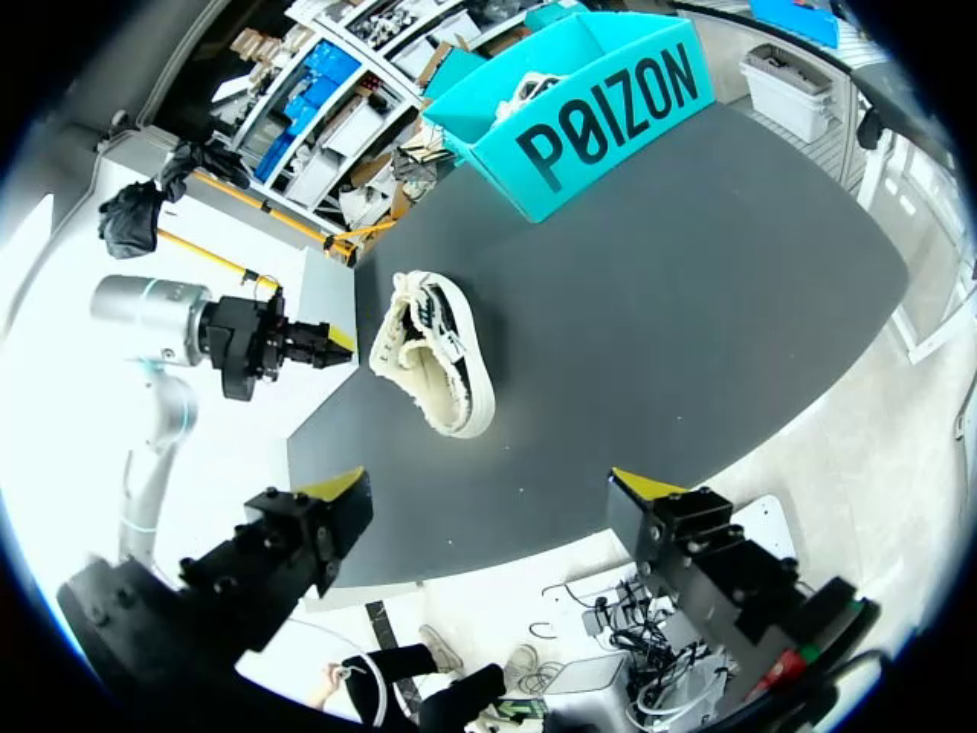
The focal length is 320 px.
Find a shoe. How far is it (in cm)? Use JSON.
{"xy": [428, 350], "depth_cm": 37.9}
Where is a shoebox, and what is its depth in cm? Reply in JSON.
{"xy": [597, 129], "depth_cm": 30.7}
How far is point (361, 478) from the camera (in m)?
0.10
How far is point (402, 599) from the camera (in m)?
1.31
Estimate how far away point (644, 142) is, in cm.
33.7
